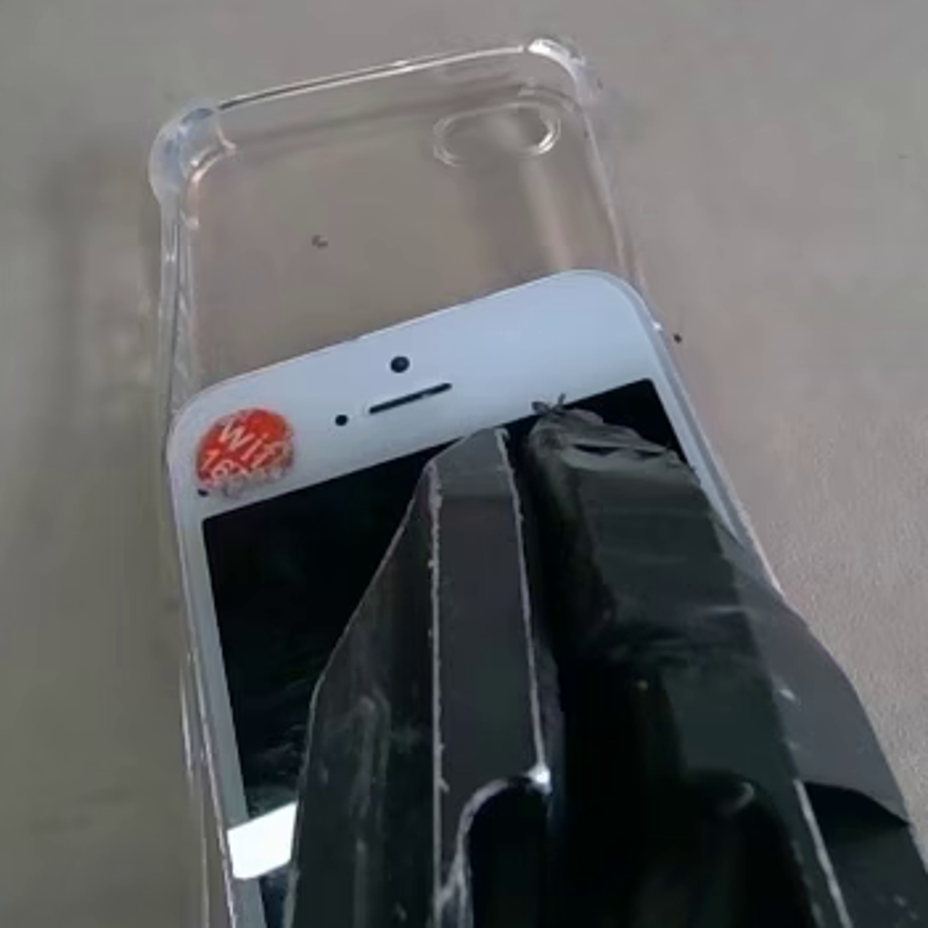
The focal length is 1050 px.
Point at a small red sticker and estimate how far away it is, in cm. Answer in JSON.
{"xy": [249, 445], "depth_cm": 11.1}
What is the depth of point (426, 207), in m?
0.138
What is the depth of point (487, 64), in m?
0.147
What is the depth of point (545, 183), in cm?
13.6
